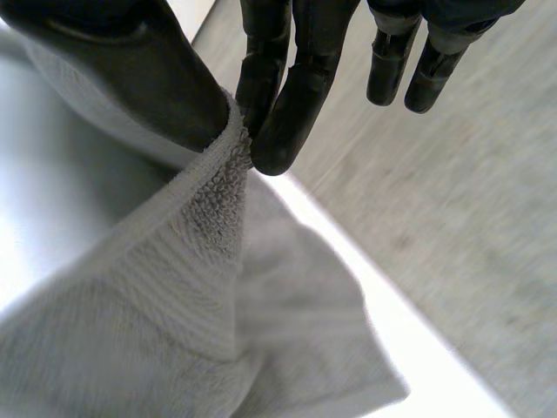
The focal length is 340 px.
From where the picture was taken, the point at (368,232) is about 67 centimeters away.
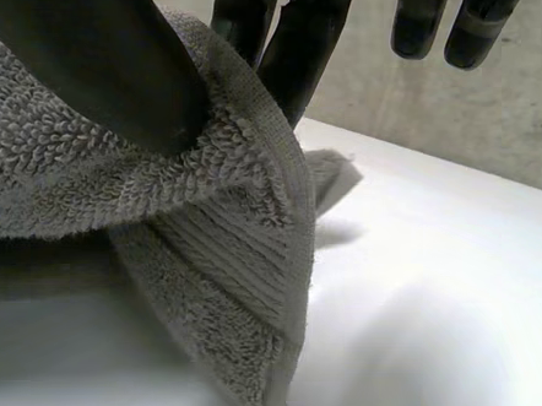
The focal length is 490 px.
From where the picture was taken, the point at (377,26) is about 69 centimeters away.
